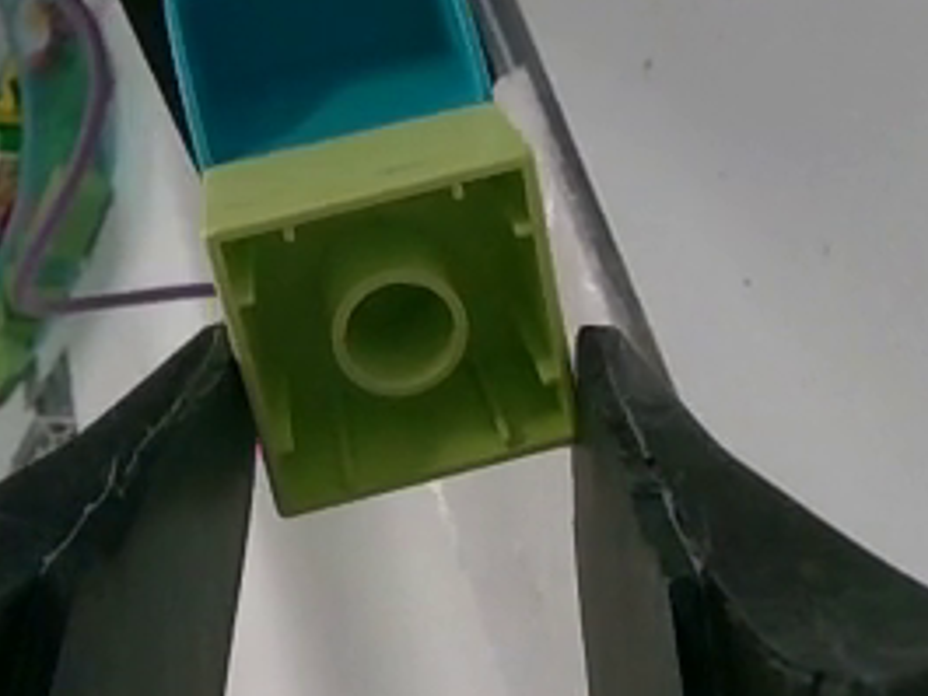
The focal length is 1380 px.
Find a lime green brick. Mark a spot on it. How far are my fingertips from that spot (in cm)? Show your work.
Where the fingertips would meet: at (414, 349), depth ≈ 14.9 cm
Lime green brick: at (379, 257), depth ≈ 13.0 cm
Forward = object depth - fingertip depth = 13.0 - 14.9 = -1.9 cm
Right of the fingertips ≈ -0.3 cm
Down from the fingertips ≈ -1.1 cm
Straight-line distance = sqrt(forward^2 + right^2 + down^2) = sqrt((-1.9)^2 + (-0.3)^2 + (-1.1)^2) = 2.2 cm
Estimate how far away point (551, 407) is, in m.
0.14
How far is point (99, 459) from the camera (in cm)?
10.0
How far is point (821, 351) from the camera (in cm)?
39.6
